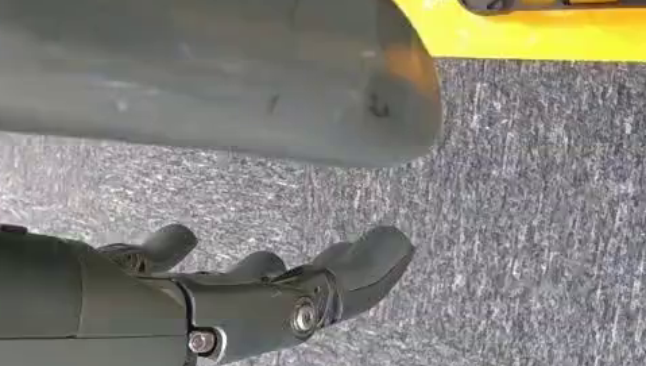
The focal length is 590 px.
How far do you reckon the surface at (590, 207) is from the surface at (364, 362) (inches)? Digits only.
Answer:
11.6
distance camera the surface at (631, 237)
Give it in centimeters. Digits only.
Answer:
51.5
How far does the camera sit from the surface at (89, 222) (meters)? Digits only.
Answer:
0.978
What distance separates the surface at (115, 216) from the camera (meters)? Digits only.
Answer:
0.936
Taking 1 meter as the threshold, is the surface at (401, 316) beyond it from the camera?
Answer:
Nope
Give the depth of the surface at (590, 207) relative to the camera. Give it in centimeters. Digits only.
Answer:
53.2
